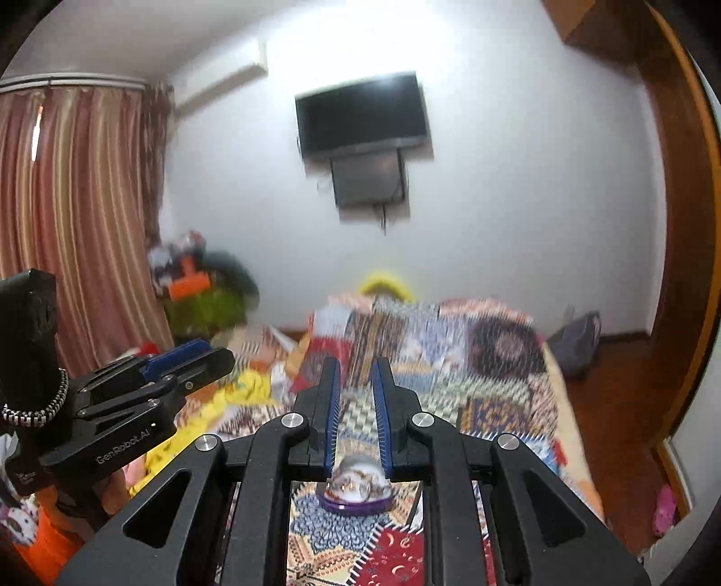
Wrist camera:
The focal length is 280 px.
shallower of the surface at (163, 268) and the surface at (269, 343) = the surface at (269, 343)
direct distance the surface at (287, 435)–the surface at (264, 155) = 188 cm
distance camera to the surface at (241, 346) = 122 cm
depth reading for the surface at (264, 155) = 159 cm
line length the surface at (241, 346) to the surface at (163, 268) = 99 cm
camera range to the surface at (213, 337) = 137 cm
